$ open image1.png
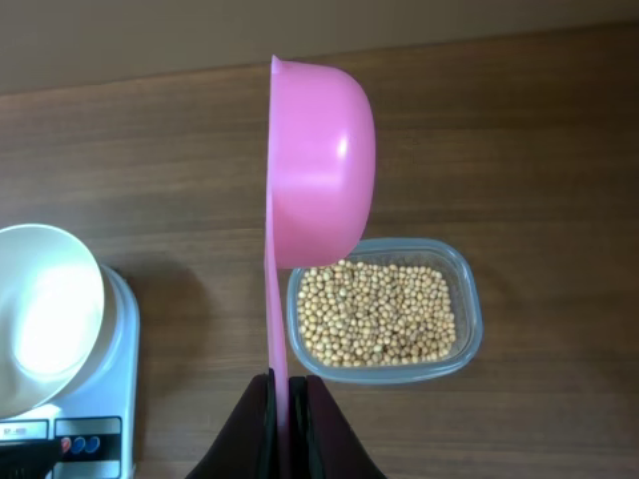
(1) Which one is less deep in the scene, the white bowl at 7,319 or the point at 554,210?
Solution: The white bowl at 7,319
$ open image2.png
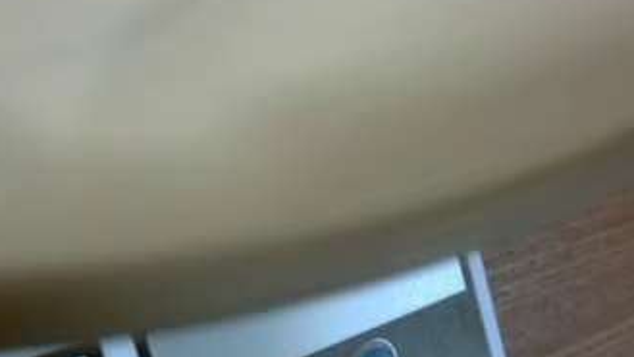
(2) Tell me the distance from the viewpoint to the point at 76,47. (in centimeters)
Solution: 9.6 cm
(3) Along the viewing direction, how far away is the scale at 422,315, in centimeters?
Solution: 12.3 cm
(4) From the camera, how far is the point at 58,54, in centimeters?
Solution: 9.4 cm
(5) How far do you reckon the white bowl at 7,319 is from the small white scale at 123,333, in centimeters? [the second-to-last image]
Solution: 11.7 cm
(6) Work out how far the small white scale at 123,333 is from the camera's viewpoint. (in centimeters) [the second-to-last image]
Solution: 41.1 cm
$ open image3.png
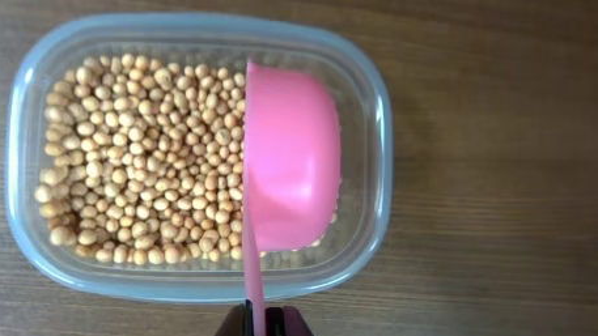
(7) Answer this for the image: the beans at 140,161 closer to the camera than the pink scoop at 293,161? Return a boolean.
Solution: False
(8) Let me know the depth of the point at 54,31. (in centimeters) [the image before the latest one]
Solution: 9.4 cm
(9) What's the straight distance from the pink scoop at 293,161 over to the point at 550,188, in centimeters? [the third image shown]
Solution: 22.9 cm
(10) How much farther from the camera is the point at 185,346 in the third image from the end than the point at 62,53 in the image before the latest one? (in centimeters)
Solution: 33.9 cm
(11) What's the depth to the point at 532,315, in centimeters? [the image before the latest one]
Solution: 16.1 cm
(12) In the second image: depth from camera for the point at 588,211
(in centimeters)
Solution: 17.9 cm
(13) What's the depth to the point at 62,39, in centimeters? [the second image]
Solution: 9.5 cm
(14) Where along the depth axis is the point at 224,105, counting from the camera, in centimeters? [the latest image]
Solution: 20.7 cm
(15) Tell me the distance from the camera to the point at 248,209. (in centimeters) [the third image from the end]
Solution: 48.7 cm
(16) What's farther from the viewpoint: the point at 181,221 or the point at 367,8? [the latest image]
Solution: The point at 367,8
